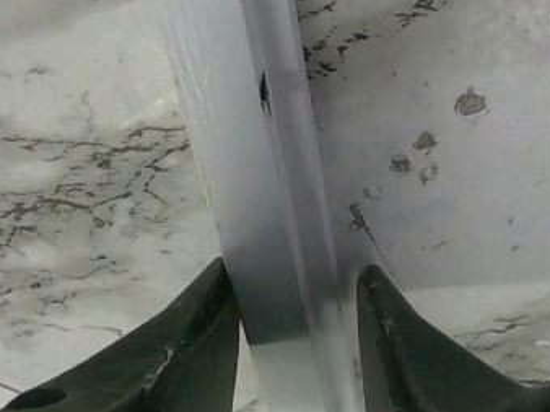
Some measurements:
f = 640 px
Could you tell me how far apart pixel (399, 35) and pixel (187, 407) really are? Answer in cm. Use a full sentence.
Measured in 3D, the distance from pixel (399, 35) to pixel (187, 407) is 7.4 cm.
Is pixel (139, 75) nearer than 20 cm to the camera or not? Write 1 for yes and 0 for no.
1
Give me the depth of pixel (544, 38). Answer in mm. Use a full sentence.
Pixel (544, 38) sits 112 mm from the camera.
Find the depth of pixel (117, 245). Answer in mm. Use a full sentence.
The distance from the camera to pixel (117, 245) is 155 mm.
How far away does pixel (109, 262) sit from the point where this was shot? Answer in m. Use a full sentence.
The range from the camera to pixel (109, 262) is 0.159 m.
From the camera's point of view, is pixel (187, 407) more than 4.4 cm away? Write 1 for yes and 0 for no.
1
